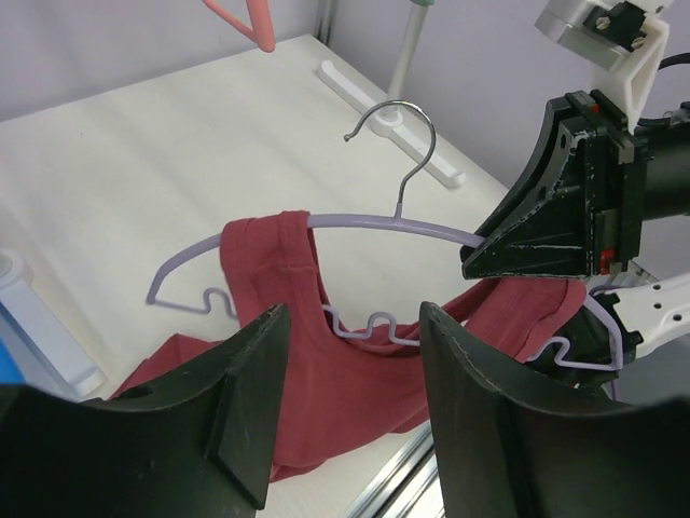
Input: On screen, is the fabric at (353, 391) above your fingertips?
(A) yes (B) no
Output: (B)
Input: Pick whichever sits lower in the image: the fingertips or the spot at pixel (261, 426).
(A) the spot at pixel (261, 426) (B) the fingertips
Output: (A)
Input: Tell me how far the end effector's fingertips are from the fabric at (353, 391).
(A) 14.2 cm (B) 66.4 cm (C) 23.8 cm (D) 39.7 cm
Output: (C)
